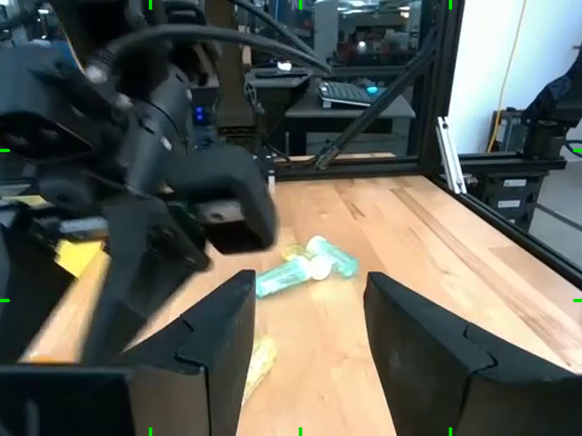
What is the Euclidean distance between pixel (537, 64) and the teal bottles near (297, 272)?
4.115 m
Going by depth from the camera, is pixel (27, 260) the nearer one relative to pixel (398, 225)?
yes
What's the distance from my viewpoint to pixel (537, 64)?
3.598 m
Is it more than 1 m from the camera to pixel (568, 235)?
yes
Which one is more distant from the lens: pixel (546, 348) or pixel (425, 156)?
pixel (425, 156)
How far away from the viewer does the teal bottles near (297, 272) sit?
0.443 m
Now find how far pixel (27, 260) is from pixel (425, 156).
0.783 m
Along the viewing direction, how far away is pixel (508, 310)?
0.412 m
